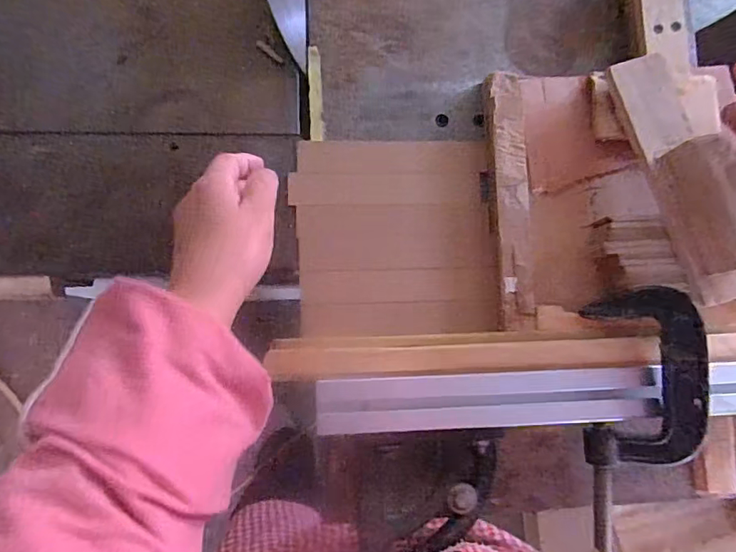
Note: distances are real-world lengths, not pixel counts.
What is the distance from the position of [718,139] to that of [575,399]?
0.719 ft

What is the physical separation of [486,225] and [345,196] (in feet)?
0.40

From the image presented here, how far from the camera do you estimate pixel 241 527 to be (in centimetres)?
62.4

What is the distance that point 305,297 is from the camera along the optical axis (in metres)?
0.42

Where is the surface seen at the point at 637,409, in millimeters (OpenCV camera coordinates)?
(210, 103, 409)

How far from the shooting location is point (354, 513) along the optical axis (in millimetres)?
413

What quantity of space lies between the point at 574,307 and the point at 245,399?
268 mm

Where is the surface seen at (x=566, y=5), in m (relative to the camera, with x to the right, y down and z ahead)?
(0.183, -0.250, 0.485)

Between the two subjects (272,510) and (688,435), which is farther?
(272,510)

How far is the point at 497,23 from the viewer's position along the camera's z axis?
0.47 m

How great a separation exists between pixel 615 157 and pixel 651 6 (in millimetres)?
136

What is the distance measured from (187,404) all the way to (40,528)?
0.08 meters

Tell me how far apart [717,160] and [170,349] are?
393 millimetres

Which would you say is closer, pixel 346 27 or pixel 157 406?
pixel 157 406

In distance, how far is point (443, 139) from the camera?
1.507ft

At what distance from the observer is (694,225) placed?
402mm

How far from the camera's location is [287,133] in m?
0.44

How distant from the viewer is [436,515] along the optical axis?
16.29 inches

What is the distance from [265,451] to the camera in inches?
15.83

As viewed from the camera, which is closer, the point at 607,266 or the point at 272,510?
the point at 607,266

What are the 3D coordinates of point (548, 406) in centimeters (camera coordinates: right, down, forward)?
(14.3, 10.4, 41.8)

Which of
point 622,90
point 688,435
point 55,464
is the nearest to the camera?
point 55,464

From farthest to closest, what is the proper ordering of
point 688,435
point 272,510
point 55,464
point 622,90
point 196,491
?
point 272,510
point 622,90
point 688,435
point 196,491
point 55,464
